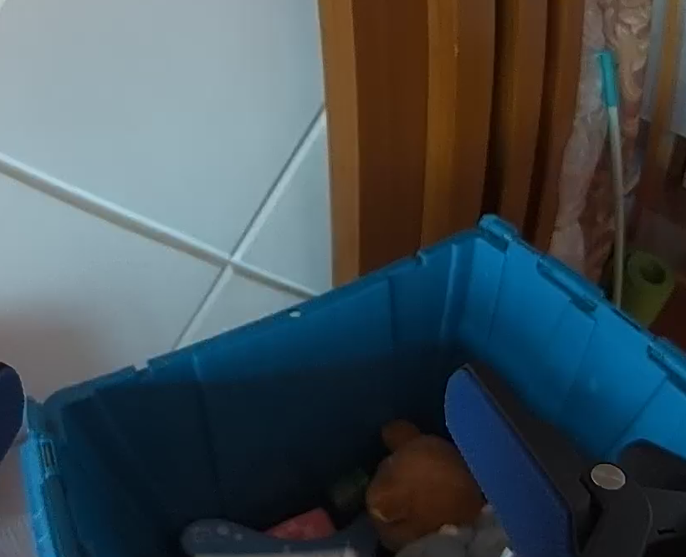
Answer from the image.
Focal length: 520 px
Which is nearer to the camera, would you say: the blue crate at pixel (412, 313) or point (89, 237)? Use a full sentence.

In the depth comparison of the blue crate at pixel (412, 313) and point (89, 237), the closer one is the blue crate at pixel (412, 313).

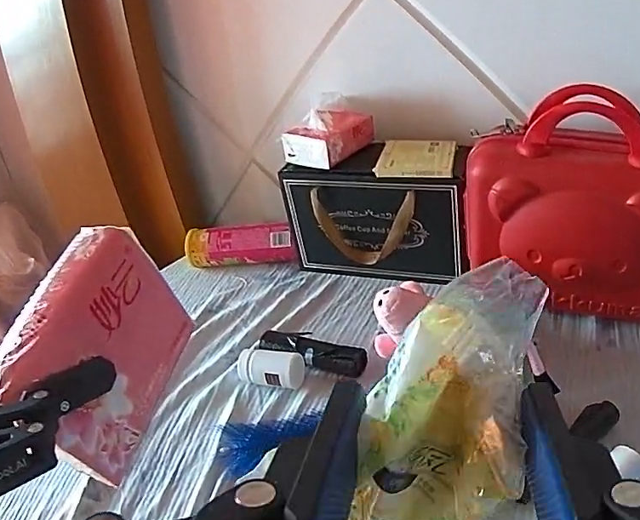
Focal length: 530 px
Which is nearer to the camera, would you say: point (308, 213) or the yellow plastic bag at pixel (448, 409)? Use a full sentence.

In the depth comparison of point (308, 213) and the yellow plastic bag at pixel (448, 409), the closer one is the yellow plastic bag at pixel (448, 409).

